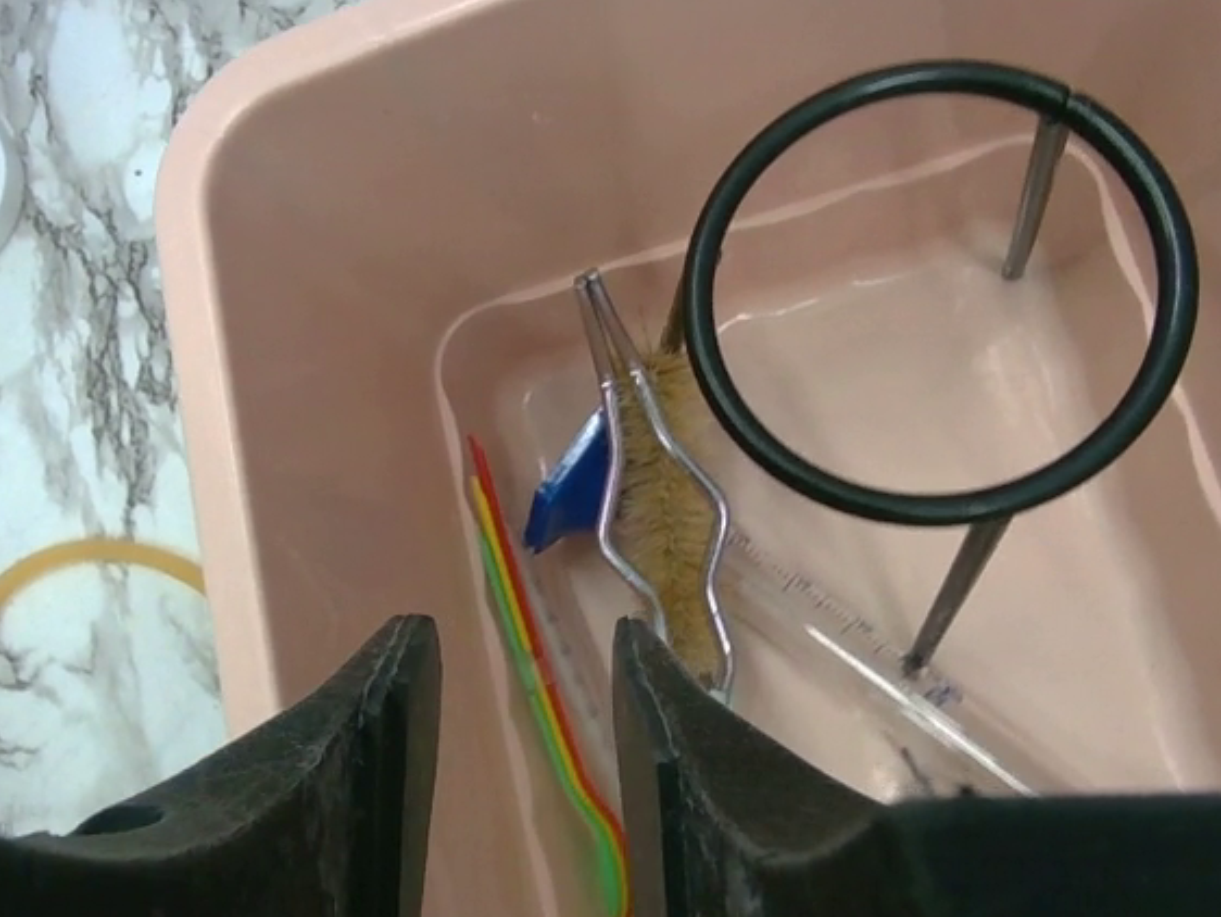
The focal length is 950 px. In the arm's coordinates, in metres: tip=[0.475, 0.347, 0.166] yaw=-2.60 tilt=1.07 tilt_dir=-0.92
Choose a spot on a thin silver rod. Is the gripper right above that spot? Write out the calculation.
Thin silver rod: at (1054, 135)
Where the gripper would land: (641, 664)
Offset right in the image ~ 0.093 m
Offset up in the image ~ 0.089 m
Image right, in the arm's axes = (cos(yaw), sin(yaw)) = (cos(-2.60), sin(-2.60)) = (-0.857, -0.516)
Image up, in the arm's axes = (-sin(yaw), cos(yaw)) = (0.516, -0.857)
Move = offset right * image right + offset up * image up = 0.093 * (-0.857, -0.516) + 0.089 * (0.516, -0.857) = (-0.034, -0.124) m
Target = tip + move = (0.475, 0.347) + (-0.034, -0.124) = (0.441, 0.223) m
Length of the move = sqrt((-0.034)**2 + (-0.124)**2) = 0.129 m
Lined up (within 0.02 m)? 0.129 >= 0.02, so no
